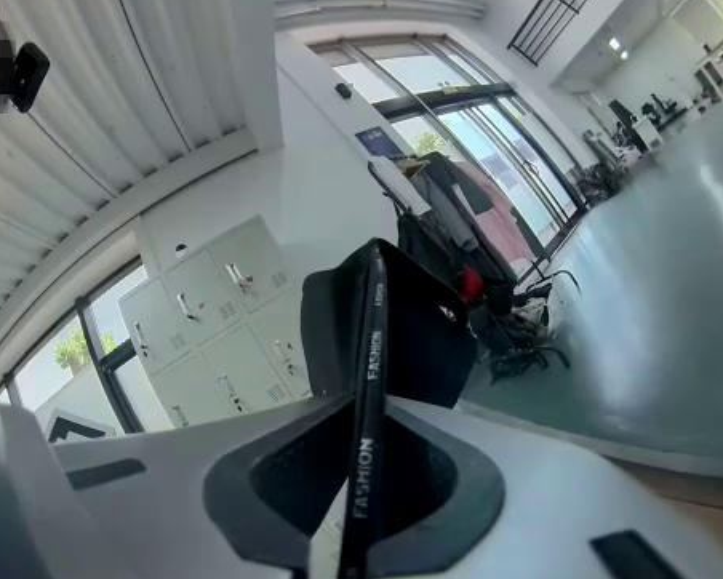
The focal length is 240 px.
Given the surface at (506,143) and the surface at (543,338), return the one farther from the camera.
The surface at (506,143).
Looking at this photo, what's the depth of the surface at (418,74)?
Approx. 3.00 m.
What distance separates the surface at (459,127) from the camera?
Approx. 2.80 m.
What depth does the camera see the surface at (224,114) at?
Approx. 1.48 m.
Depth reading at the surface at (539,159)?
Approx. 3.01 m.
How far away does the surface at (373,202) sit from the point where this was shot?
Approx. 1.87 m.
